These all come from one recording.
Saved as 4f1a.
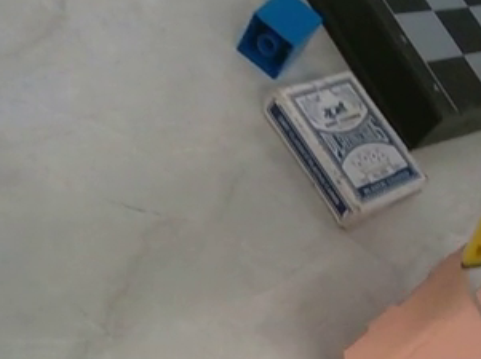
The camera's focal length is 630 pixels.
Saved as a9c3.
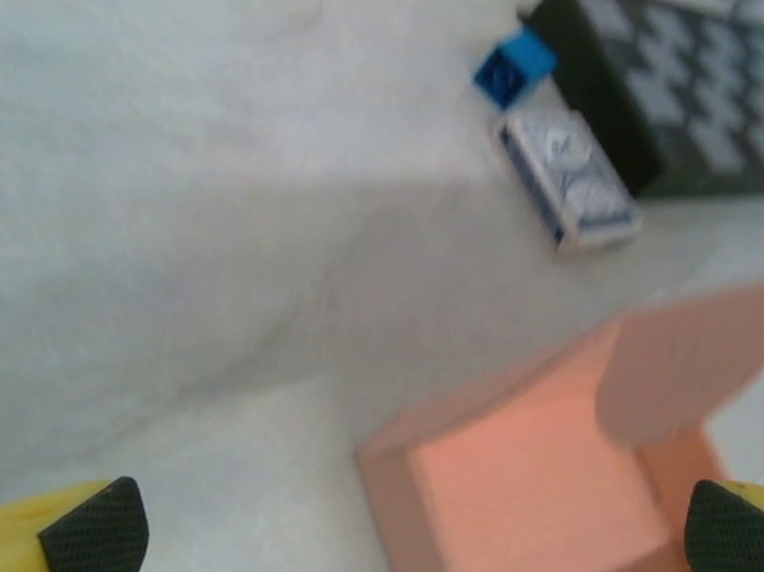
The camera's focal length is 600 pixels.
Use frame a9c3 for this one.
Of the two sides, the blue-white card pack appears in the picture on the right.
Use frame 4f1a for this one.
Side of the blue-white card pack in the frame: right.
